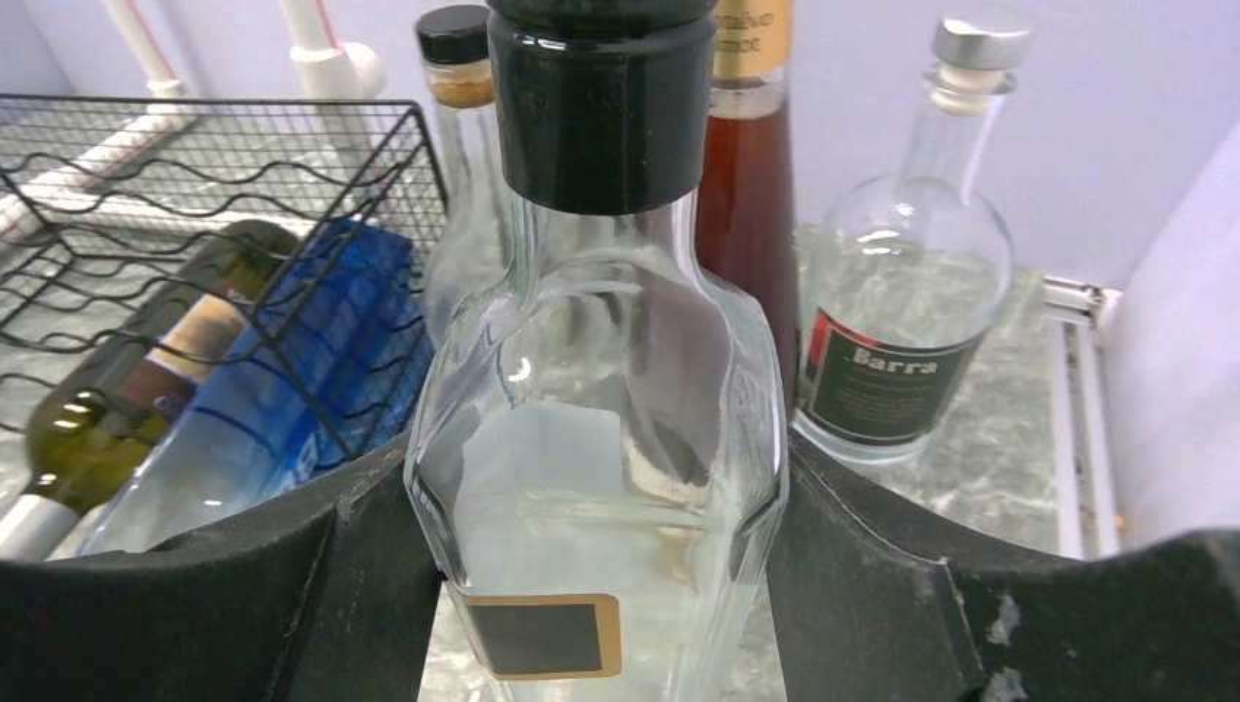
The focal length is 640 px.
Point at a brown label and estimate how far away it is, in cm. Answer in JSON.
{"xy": [544, 636], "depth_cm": 11.4}
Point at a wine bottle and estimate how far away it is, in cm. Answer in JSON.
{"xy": [97, 424], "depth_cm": 33.4}
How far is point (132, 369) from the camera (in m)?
0.352
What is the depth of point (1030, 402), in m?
0.408
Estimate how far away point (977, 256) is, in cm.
28.4
